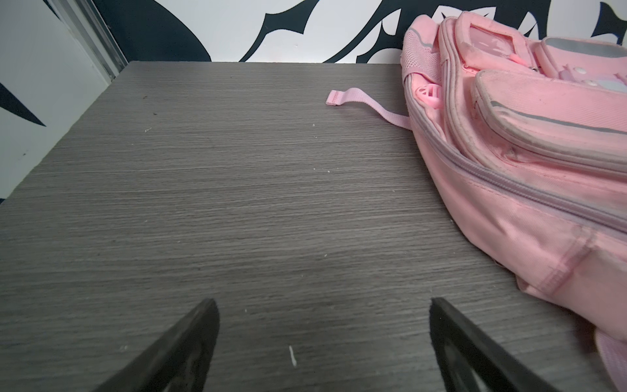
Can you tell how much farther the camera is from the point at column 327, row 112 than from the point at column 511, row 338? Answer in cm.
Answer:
My estimate is 15.3 centimetres.
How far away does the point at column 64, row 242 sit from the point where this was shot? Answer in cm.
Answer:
The depth is 17.1 centimetres.
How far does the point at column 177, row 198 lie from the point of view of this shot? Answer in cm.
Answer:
About 20.0 centimetres.
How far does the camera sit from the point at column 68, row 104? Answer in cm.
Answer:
28.8 centimetres, roughly.
